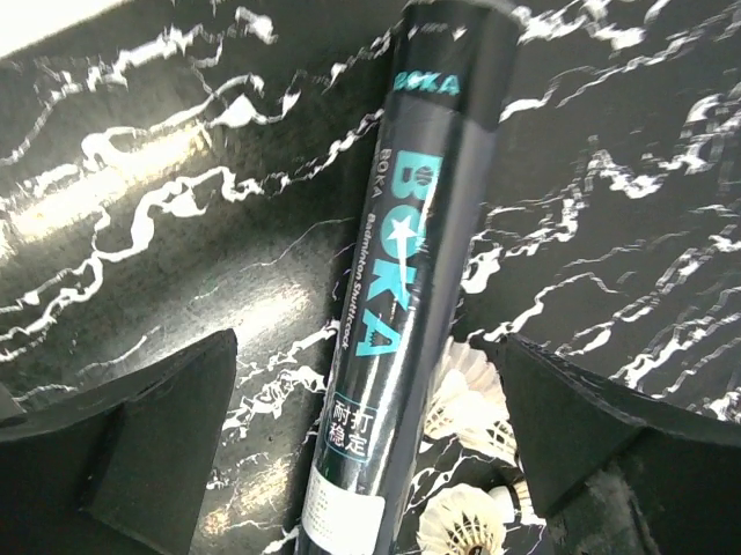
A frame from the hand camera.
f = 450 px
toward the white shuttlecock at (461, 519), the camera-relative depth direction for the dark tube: farther
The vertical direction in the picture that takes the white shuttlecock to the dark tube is up.
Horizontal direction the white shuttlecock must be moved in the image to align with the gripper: left.
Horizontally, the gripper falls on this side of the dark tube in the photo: left
